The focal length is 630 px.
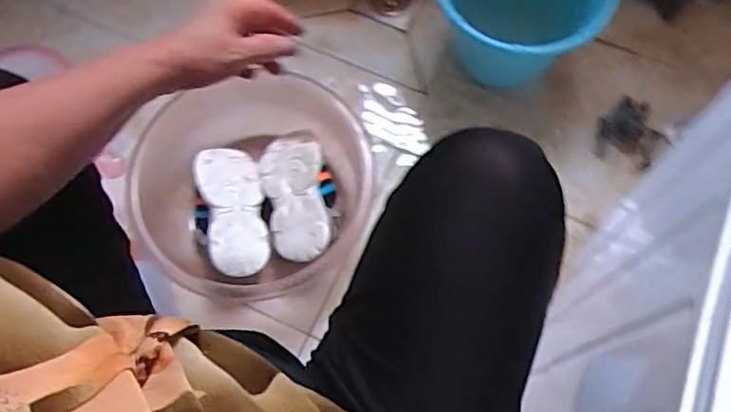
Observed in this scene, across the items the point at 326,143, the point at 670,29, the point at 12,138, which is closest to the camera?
the point at 12,138

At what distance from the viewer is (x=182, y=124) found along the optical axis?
0.92 metres

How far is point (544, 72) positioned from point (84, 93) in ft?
2.25

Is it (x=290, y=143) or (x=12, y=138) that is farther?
(x=290, y=143)

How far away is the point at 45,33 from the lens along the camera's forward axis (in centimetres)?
107.8

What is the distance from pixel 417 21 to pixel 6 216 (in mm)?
732

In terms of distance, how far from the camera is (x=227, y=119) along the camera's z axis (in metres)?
0.93

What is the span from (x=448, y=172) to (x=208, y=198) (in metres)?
0.49

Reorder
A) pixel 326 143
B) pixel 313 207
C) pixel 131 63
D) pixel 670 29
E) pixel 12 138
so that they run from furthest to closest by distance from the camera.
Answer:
pixel 670 29 → pixel 326 143 → pixel 313 207 → pixel 131 63 → pixel 12 138

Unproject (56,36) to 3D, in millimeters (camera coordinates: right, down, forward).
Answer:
(-529, -290, 1075)

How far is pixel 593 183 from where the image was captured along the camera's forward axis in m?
0.94

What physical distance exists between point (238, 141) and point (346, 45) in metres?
0.25

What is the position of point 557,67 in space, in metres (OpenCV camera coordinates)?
(0.284, -0.204, 0.928)

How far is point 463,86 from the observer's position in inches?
38.03

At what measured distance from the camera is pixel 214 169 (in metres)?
0.88

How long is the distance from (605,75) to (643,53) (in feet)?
0.37

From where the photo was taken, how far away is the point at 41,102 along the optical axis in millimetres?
430

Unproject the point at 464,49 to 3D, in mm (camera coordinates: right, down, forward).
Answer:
(155, -243, 979)

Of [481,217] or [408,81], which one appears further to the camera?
[408,81]

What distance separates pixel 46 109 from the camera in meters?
0.43

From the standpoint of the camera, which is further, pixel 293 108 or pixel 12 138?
pixel 293 108

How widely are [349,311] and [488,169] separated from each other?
14.8cm

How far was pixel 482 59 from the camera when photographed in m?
0.97
